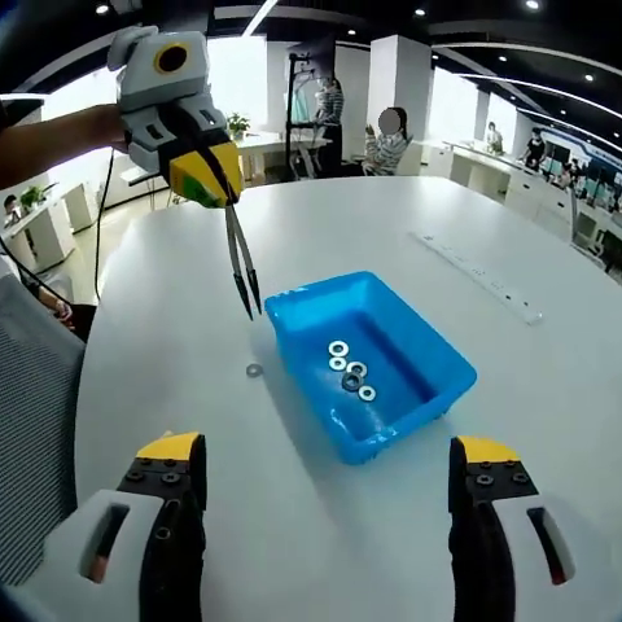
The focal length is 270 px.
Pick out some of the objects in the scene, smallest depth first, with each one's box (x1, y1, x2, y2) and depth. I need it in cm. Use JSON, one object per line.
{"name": "metal washer", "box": [358, 385, 377, 402], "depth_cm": 23.8}
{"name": "metal washer", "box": [341, 372, 363, 393], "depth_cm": 24.7}
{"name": "blue plastic bin", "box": [266, 272, 477, 464], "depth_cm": 25.0}
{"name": "metal washer", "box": [328, 340, 350, 358], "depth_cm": 27.6}
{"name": "white power strip", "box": [411, 232, 543, 325], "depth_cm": 35.4}
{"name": "green potted plant", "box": [227, 113, 250, 140], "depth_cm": 234.6}

